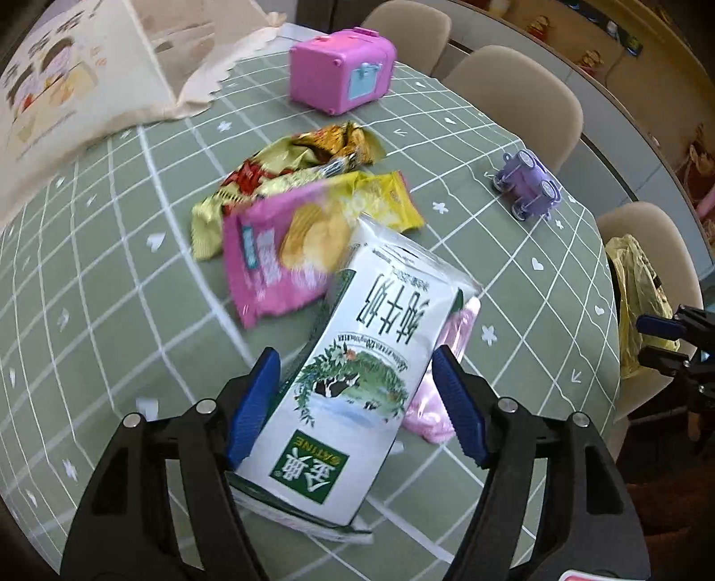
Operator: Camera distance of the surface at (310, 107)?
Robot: I'd say 24 centimeters.
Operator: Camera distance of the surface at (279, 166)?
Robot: I'd say 17 centimeters.
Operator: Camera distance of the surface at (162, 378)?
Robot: I'd say 12 centimeters.
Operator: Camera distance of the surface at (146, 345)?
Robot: I'd say 12 centimeters.
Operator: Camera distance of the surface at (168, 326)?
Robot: I'd say 13 centimeters.
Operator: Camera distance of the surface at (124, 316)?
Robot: I'd say 12 centimeters.
